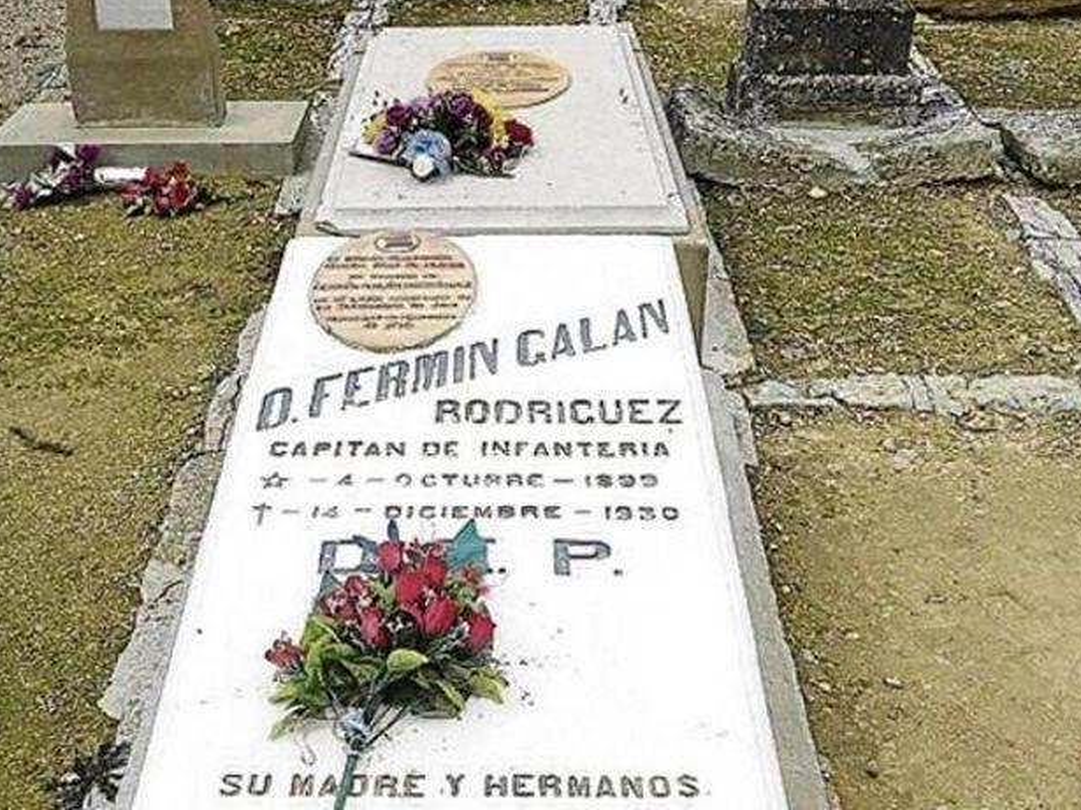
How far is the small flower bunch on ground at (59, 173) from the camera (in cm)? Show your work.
Edge pixels: (8, 188), (95, 171)
Real size ≈ 33.1 cm
Size in the image = √((95 − 8)² + (188 − 171)²) = 89 px
Focal length ≈ 1540 px
Distance from the camera = focal length × real size / size in the image = 1540 × 33.1 / 89 = 572.7 cm
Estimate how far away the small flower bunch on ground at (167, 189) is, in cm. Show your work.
Edge pixels: (124, 209), (209, 189)
Real size ≈ 31.7 cm
Size in the image = √((209 − 124)² + (209 − 189)²) = 87 px
Distance from the camera = focal length × real size / size in the image = 1540 × 31.7 / 87 = 561.1 cm
